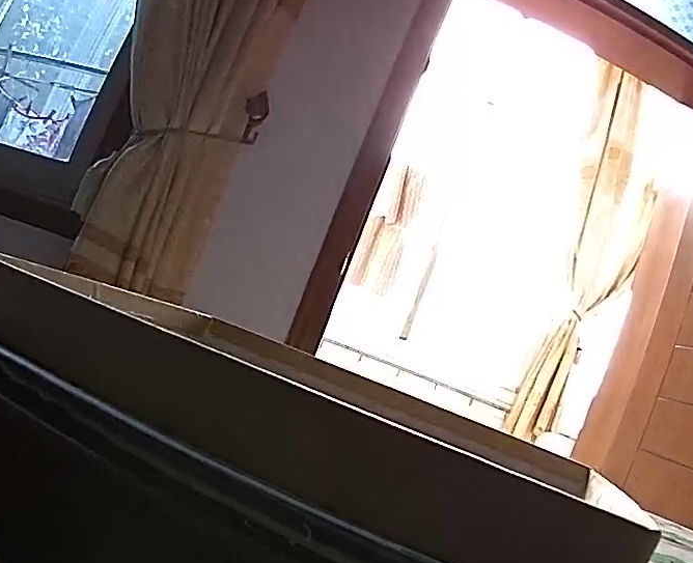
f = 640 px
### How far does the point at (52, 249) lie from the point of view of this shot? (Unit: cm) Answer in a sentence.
The range from the camera to the point at (52, 249) is 123.2 cm.

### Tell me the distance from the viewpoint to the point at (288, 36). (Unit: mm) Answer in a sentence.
In camera coordinates, the point at (288, 36) has a depth of 1338 mm.

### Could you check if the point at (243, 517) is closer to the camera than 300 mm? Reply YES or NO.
YES.

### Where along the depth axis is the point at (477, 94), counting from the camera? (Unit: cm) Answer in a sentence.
The z-distance from the camera to the point at (477, 94) is 190.6 cm.

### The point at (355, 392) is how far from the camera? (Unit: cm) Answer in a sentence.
The distance from the camera to the point at (355, 392) is 41.9 cm.

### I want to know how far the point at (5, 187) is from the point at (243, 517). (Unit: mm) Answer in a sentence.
The estimated distance from the point at (243, 517) to the point at (5, 187) is 1354 mm.

